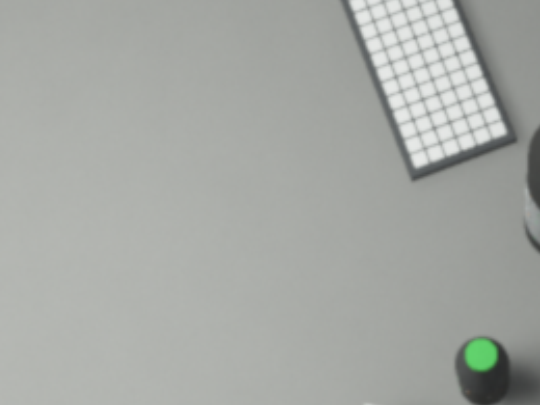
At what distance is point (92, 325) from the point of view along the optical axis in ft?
4.78

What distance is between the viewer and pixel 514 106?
1.44 meters

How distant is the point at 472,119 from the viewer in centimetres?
142.9

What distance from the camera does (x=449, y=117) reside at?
143.5cm

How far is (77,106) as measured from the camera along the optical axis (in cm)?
154.2

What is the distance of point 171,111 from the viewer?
1.52 m

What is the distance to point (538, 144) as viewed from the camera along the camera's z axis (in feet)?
3.82

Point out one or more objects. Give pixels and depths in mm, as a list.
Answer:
- keyboard (412, 32): 1478 mm
